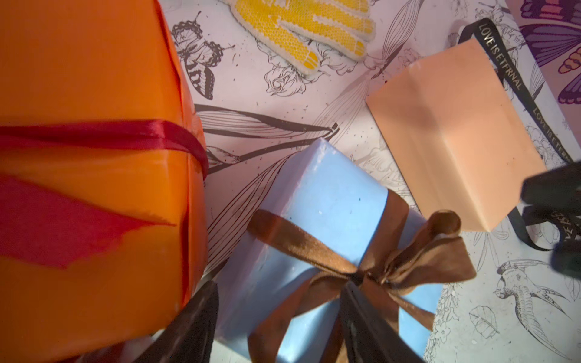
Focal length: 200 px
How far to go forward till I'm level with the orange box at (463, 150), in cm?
Around 12.4 cm to go.
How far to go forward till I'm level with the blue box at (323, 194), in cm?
Around 4.9 cm to go.
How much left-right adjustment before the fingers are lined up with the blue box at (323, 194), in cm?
Approximately 2.7 cm right.
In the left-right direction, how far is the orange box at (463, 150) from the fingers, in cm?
Around 17.7 cm right.
